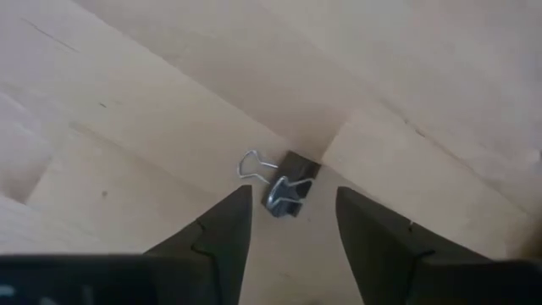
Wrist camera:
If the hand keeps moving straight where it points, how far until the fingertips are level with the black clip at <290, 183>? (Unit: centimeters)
~3.6 centimeters

